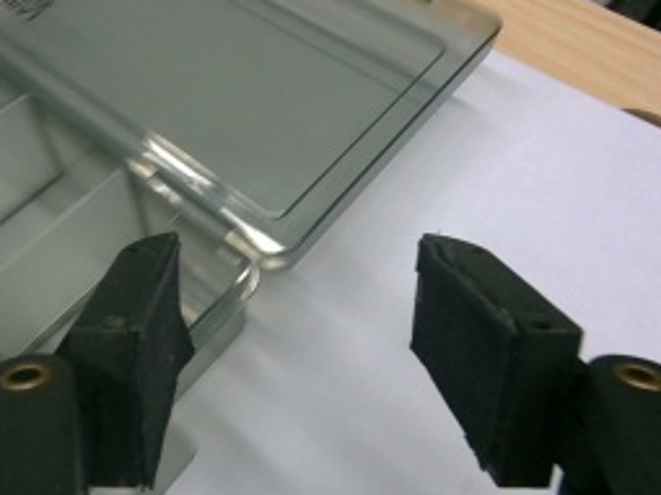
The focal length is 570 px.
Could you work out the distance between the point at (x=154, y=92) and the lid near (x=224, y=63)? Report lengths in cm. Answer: 3.5 centimeters
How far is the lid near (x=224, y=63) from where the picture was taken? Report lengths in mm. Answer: 247 millimeters
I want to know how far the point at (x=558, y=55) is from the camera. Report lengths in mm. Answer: 306 millimeters
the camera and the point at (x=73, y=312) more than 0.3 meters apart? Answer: no
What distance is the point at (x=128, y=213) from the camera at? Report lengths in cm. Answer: 16.8 centimeters
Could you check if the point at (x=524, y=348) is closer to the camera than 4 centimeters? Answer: no
